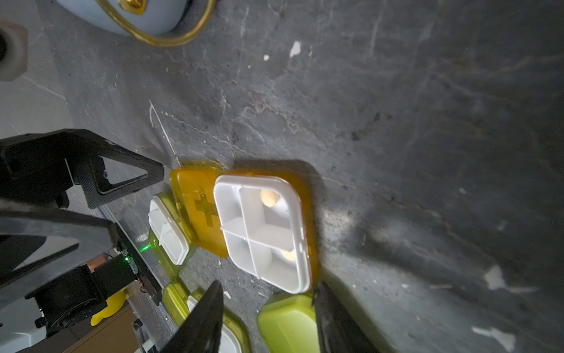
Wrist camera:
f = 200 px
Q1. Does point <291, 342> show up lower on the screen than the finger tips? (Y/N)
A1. Y

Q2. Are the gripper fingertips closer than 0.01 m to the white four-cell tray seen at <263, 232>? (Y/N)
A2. N

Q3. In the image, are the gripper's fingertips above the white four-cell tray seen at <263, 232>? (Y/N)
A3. N

